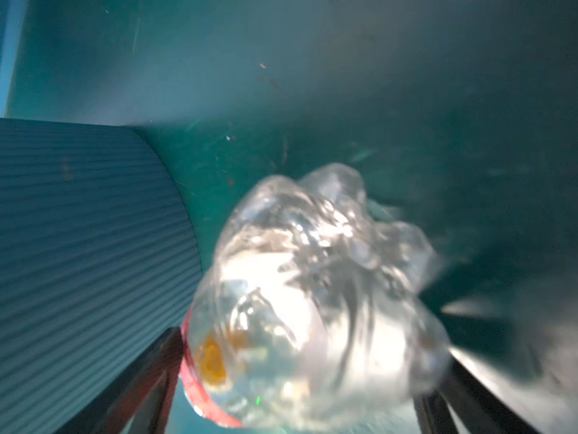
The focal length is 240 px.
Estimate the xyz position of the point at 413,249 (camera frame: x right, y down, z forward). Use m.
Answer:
(0.047, 0.011, 0.094)

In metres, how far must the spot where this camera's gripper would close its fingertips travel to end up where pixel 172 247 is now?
0.102

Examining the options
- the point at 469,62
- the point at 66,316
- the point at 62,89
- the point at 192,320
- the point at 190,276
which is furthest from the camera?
the point at 62,89

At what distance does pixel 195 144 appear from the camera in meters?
0.151

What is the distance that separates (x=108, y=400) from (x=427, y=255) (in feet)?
0.359

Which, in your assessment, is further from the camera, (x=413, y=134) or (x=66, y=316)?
(x=66, y=316)

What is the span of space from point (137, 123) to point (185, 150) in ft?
0.198

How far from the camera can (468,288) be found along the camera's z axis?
0.089 meters

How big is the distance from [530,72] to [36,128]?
9.05 inches

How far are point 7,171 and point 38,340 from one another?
7.5 centimetres

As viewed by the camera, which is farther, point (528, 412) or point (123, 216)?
point (123, 216)

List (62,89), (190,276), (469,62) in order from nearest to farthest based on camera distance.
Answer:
(469,62), (190,276), (62,89)

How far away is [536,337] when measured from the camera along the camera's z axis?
8.3 cm

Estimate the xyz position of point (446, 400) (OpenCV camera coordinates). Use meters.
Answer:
(0.041, 0.044, 0.067)

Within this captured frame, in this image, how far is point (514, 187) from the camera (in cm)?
7.5

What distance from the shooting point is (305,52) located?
98 mm

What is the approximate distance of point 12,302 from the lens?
10.1cm

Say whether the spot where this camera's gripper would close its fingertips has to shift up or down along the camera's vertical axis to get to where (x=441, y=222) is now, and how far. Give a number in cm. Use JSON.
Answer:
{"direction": "up", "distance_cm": 4.2}

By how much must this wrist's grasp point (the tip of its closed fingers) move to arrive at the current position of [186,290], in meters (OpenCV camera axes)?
(-0.070, 0.004, 0.076)

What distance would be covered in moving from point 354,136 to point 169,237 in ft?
0.432

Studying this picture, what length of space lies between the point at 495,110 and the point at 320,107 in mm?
58

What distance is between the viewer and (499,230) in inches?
3.14

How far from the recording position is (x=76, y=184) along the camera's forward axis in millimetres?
131

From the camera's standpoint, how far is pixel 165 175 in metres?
0.173

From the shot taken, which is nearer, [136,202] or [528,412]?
[528,412]

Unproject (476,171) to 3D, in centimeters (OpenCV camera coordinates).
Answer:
(6.1, -1.4, 7.9)

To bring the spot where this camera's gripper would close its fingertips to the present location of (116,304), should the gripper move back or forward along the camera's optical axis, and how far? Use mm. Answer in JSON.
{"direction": "forward", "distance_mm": 35}
